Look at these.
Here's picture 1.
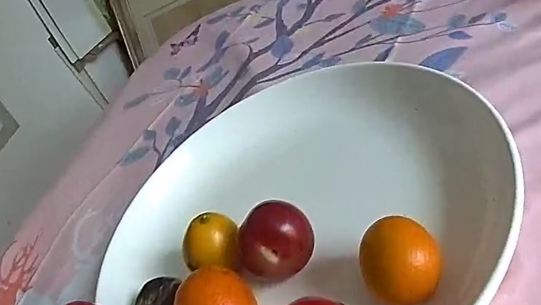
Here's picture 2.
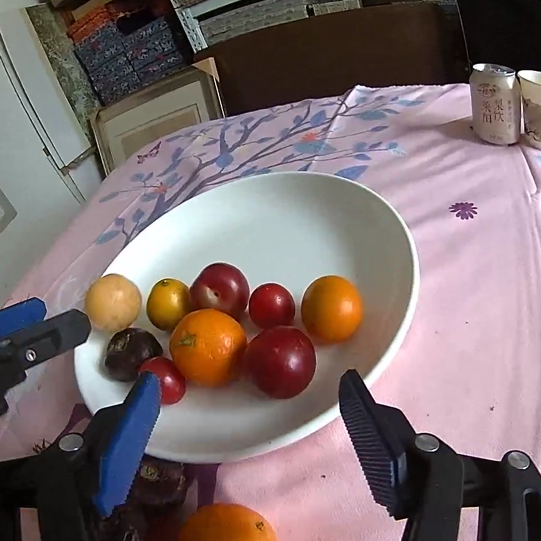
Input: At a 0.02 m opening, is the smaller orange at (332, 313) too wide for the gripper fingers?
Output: yes
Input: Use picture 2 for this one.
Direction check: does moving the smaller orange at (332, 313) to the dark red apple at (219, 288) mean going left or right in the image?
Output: left
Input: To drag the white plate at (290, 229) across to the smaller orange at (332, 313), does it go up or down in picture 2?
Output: down
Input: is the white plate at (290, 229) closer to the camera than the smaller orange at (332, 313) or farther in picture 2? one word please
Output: farther
